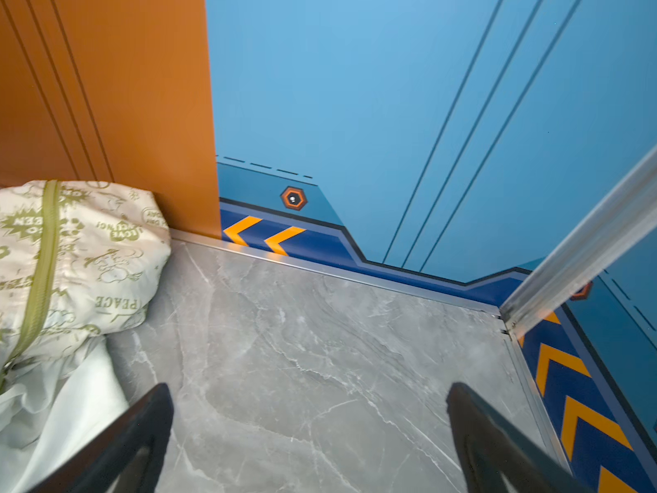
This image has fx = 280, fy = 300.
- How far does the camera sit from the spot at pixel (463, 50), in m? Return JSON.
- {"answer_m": 0.325}
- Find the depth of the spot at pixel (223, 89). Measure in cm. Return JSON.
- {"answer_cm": 37.0}
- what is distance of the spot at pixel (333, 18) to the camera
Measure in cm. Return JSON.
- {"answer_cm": 31.3}
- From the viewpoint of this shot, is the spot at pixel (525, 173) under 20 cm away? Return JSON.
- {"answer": false}
